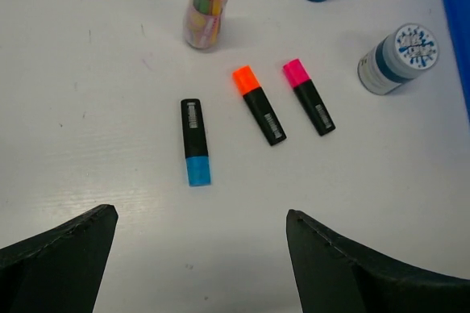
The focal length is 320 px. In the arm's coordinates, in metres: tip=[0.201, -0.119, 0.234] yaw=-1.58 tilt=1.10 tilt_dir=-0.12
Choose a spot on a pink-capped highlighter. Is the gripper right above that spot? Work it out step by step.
Pink-capped highlighter: at (297, 75)
Spot straight below the gripper: (167, 232)
Gap right in the image ≈ 0.156 m
Gap up in the image ≈ 0.199 m
Image right, in the arm's axes = (cos(yaw), sin(yaw)) = (cos(-1.58), sin(-1.58)) = (-0.009, -1.000)
Image up, in the arm's axes = (-sin(yaw), cos(yaw)) = (1.000, -0.009)
Move = gap right × image right + gap up × image up = 0.156 × (-0.009, -1.000) + 0.199 × (1.000, -0.009) = (0.198, -0.158) m
New position = tip + move = (0.201, -0.119) + (0.198, -0.158) = (0.399, -0.277) m
Distance to move = √(0.198² + (-0.158)²) = 0.253 m
Lined up (within 0.02 m)? 0.253 ≥ 0.02, so no
